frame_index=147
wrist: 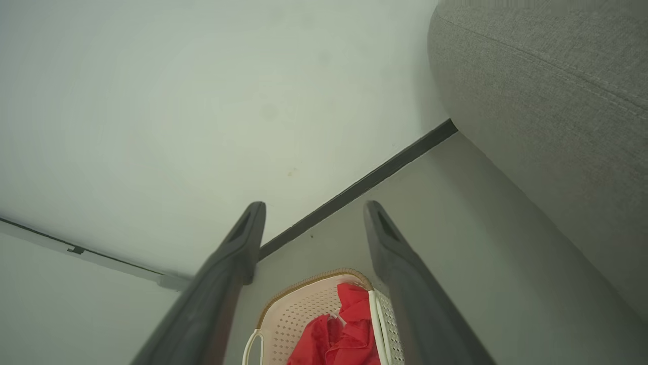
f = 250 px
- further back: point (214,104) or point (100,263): point (100,263)
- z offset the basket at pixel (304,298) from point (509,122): 26.1 cm
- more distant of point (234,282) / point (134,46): point (134,46)
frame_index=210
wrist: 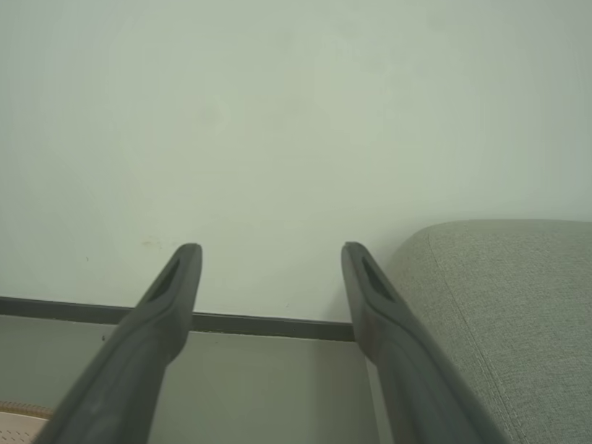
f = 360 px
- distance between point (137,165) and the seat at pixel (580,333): 53.6 cm
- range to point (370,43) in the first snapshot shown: 43.5 cm
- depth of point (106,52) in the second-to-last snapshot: 39.2 cm
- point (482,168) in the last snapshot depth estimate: 47.3 cm
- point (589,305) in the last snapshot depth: 29.8 cm
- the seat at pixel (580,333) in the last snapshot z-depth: 27.6 cm
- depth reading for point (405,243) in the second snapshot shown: 49.9 cm
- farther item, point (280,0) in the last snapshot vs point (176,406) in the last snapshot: point (176,406) in the last snapshot
